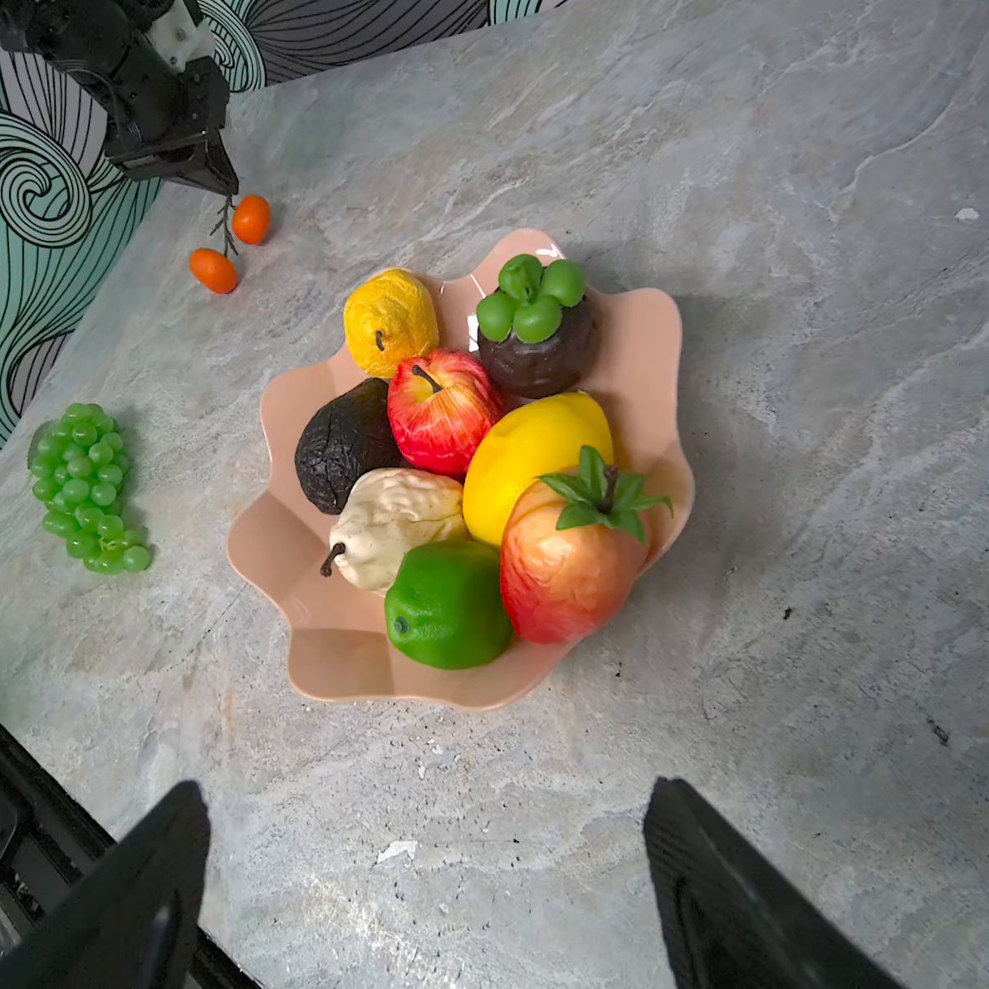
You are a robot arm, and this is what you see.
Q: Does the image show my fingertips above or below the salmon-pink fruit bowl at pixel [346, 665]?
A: below
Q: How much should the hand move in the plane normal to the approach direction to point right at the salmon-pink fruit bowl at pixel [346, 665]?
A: 0.035 metres to the left, 0.104 metres down
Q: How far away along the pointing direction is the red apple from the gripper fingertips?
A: 0.206 metres
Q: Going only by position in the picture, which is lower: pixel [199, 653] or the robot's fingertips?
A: the robot's fingertips
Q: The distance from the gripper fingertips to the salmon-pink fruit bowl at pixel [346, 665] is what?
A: 0.181 metres
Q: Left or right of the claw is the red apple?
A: right
